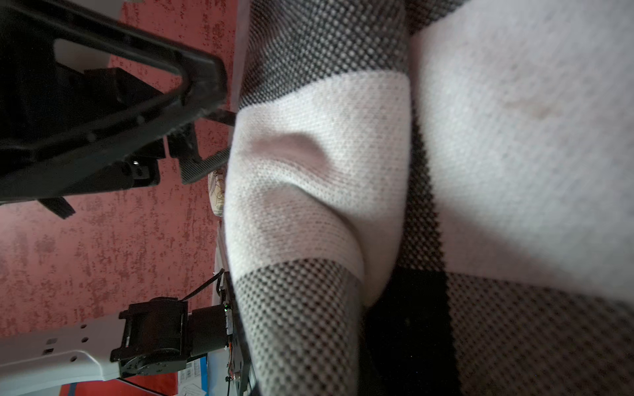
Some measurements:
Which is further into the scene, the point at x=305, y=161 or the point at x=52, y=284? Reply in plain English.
Between the point at x=305, y=161 and the point at x=52, y=284, the one lying at greater depth is the point at x=52, y=284.
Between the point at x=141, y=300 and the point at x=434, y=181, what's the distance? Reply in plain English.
The estimated distance from the point at x=434, y=181 to the point at x=141, y=300 is 77.8 cm.
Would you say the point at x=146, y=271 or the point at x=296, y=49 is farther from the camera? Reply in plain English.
Looking at the point at x=146, y=271 and the point at x=296, y=49, the one further back is the point at x=146, y=271.
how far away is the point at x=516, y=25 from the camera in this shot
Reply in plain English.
The distance between the lens and the point at x=516, y=25 is 4.6 cm.
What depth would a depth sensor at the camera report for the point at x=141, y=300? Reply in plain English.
From the look of it, the point at x=141, y=300 is 59.8 cm from the camera.
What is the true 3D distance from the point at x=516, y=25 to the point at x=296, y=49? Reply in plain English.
Straight-line distance, the point at x=516, y=25 to the point at x=296, y=49: 5.2 cm.
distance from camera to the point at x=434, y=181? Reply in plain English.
The point at x=434, y=181 sits 6.3 cm from the camera.
